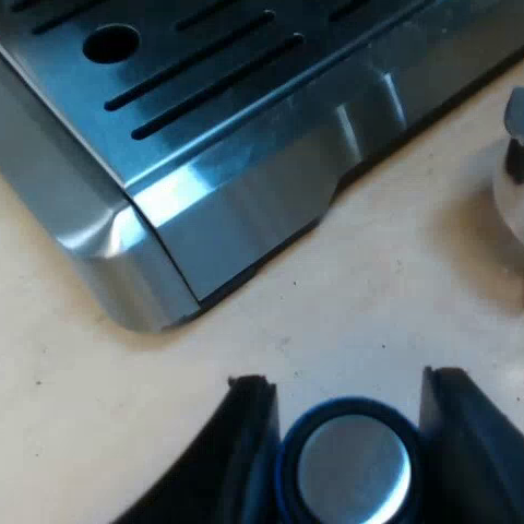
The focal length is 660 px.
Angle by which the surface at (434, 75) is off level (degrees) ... 78
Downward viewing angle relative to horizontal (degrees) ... 57
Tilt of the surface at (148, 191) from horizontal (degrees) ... 16
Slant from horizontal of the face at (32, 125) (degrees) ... 11
